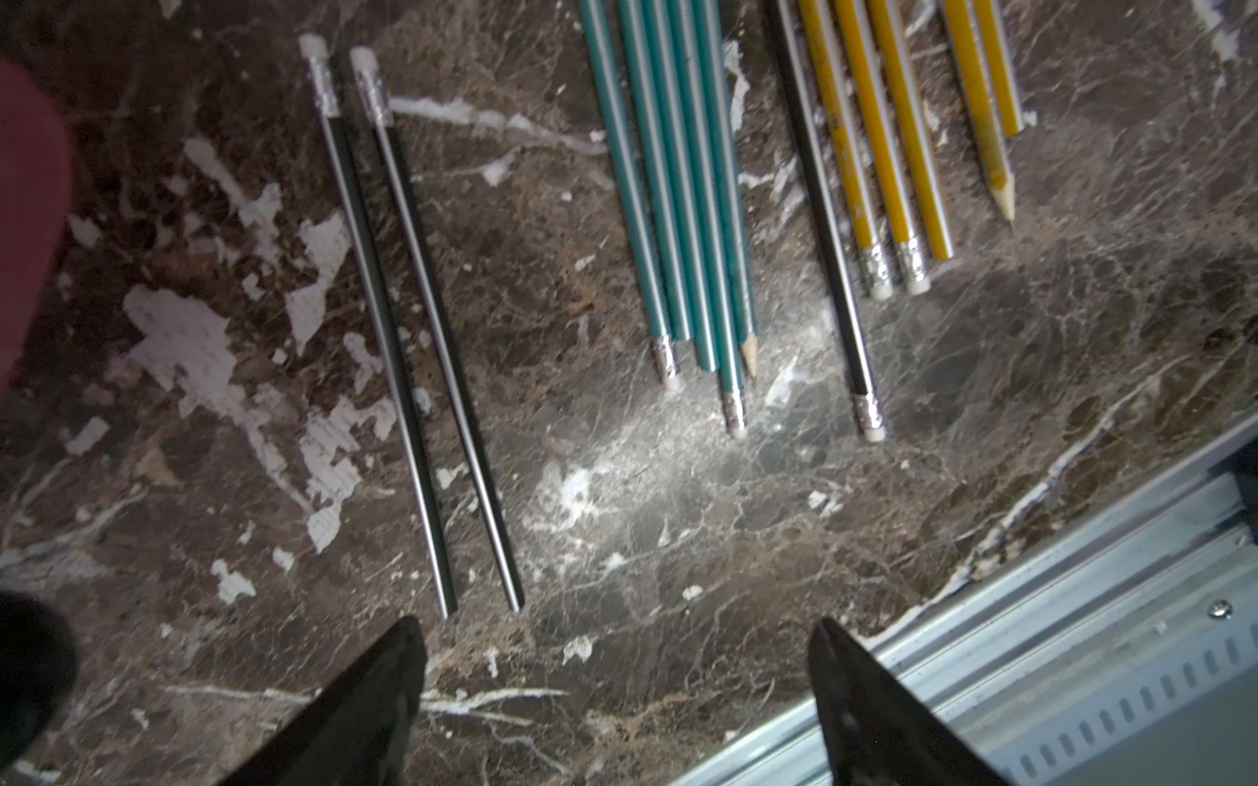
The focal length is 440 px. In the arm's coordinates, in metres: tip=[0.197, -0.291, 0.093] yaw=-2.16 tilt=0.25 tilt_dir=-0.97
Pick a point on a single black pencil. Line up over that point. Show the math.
Single black pencil: at (823, 223)
Where the gripper would land: (595, 476)
Error right in the image ≈ 0.079 m
Error up in the image ≈ 0.088 m
Image right, in the arm's axes = (cos(yaw), sin(yaw)) = (cos(-2.16), sin(-2.16)) = (-0.556, -0.831)
Image up, in the arm's axes = (-sin(yaw), cos(yaw)) = (0.831, -0.556)
Move = error right · image right + error up · image up = 0.079 · (-0.556, -0.831) + 0.088 · (0.831, -0.556) = (0.029, -0.115) m
Goal = tip + move = (0.197, -0.291) + (0.029, -0.115) = (0.226, -0.406) m
Length of the move = √(0.029² + (-0.115)²) = 0.119 m
Lined up before the move (within 0.02 m)? 0.119 ≥ 0.02, so no
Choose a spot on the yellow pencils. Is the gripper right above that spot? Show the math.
Yellow pencils: at (885, 137)
Where the gripper would land: (595, 476)
Error right in the image ≈ 0.097 m
Error up in the image ≈ 0.113 m
Image right, in the arm's axes = (cos(yaw), sin(yaw)) = (cos(-2.16), sin(-2.16)) = (-0.556, -0.831)
Image up, in the arm's axes = (-sin(yaw), cos(yaw)) = (0.831, -0.556)
Move = error right · image right + error up · image up = 0.097 · (-0.556, -0.831) + 0.113 · (0.831, -0.556) = (0.040, -0.143) m
Goal = tip + move = (0.197, -0.291) + (0.040, -0.143) = (0.237, -0.434) m
Length of the move = √(0.040² + (-0.143)²) = 0.148 m
Lined up (within 0.02 m)? 0.148 ≥ 0.02, so no
